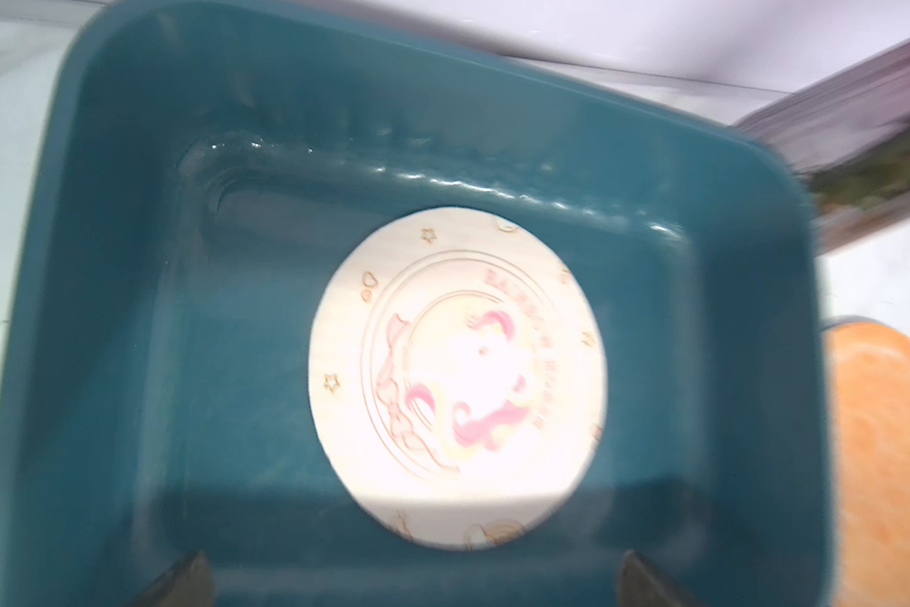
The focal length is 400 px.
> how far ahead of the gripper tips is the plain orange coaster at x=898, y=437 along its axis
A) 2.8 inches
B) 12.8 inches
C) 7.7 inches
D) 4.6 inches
C
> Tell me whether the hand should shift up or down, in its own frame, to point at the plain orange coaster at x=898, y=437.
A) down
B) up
A
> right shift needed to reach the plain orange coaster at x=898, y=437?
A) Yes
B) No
A
